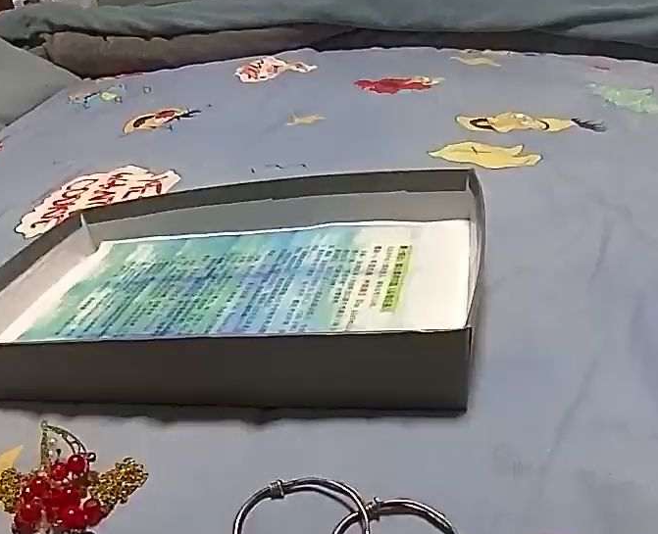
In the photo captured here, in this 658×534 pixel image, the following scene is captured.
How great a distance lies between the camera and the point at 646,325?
26.2 centimetres

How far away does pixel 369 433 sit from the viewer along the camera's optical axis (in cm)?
21.7

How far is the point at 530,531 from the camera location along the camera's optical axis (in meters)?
0.172

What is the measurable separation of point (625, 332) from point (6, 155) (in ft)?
2.745

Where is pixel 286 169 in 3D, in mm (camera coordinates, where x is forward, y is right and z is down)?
(546, -38, -90)

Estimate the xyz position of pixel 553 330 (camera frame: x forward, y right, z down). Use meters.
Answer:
(0.266, 0.104, 0.027)

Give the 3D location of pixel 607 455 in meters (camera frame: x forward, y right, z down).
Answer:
(0.192, 0.100, 0.064)

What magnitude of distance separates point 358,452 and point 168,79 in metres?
1.045

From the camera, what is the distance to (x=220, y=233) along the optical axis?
0.422m

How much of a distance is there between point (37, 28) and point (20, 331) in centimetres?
131.5

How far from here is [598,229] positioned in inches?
14.22

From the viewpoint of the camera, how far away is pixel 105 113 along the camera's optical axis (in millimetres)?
930

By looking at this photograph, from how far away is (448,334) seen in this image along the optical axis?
0.206m

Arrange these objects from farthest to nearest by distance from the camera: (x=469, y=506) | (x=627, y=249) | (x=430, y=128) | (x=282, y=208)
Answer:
(x=430, y=128) > (x=282, y=208) > (x=627, y=249) > (x=469, y=506)

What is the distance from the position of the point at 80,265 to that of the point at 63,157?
1.241 ft

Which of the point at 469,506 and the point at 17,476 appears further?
the point at 17,476

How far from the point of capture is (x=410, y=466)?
0.661 feet

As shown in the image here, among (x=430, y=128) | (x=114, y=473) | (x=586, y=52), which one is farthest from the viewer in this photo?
(x=586, y=52)

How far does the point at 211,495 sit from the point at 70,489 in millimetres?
61

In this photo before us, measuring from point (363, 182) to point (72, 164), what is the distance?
1.519 feet

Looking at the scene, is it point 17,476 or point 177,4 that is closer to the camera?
point 17,476

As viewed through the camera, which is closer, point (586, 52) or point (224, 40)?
point (586, 52)

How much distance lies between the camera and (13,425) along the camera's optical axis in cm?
25.7
